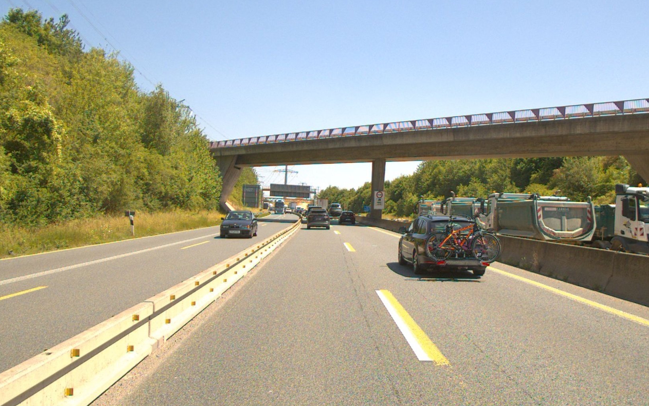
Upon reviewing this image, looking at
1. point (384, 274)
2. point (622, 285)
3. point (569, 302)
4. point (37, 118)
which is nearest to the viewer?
point (569, 302)

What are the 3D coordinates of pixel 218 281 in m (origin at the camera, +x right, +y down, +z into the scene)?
(-1.76, 1.24, 10.73)

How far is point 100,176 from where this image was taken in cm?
3621

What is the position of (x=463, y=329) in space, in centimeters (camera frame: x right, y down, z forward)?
(184, 159, 842)

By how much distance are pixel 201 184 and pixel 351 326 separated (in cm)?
6838

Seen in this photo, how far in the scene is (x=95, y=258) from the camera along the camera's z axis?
746 inches

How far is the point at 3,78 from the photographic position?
93.9 ft

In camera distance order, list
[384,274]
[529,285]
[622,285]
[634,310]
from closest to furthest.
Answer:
1. [634,310]
2. [622,285]
3. [529,285]
4. [384,274]

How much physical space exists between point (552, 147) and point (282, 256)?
40.4 m

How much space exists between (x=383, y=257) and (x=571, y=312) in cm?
1103

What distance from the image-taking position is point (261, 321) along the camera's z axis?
8.78 metres

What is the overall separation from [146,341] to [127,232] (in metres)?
28.1

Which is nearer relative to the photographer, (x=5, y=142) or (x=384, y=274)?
(x=384, y=274)

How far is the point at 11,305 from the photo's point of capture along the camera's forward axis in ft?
32.9

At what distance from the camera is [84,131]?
3450 centimetres

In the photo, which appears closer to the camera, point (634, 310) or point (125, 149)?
point (634, 310)

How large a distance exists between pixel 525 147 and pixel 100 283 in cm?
4994

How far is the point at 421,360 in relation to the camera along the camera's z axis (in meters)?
6.58

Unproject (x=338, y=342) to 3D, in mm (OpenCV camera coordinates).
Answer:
(168, 1542, 7452)

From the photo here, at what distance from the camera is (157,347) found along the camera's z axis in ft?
22.3

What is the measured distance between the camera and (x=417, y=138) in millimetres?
63351

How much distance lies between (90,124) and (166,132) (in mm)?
17104

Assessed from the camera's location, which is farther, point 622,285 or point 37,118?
point 37,118
